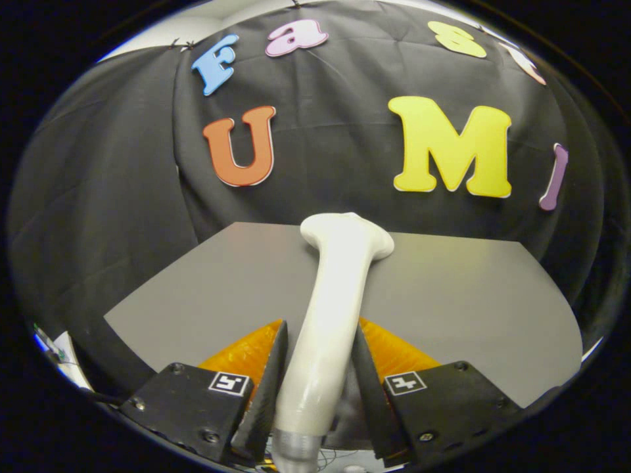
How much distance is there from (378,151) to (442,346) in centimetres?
51.4

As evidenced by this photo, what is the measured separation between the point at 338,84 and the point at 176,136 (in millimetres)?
573

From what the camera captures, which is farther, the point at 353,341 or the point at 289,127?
the point at 289,127

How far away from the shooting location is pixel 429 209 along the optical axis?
20.59 inches

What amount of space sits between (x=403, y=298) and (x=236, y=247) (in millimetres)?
238

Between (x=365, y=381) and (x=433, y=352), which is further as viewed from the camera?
(x=433, y=352)

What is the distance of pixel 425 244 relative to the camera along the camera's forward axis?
0.257m

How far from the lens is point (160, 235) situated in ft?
1.945

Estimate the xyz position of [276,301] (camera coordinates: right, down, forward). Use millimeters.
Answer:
(-37, 69, 186)

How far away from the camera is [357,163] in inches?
20.43

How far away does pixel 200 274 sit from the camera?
0.235 m

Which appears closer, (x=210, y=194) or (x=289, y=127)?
(x=289, y=127)

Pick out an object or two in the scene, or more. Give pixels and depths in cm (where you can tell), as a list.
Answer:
- white garment steamer (330, 308)
- black cloth wall (114, 196)
- grey table (461, 295): 16.3 cm
- thin cable (329, 457)

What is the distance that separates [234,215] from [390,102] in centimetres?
61.8

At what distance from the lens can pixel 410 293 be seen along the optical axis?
0.596 feet

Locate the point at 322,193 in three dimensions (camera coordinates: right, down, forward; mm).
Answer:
(19, -138, 583)

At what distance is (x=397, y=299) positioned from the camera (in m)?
0.178

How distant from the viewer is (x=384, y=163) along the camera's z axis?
1.642 feet
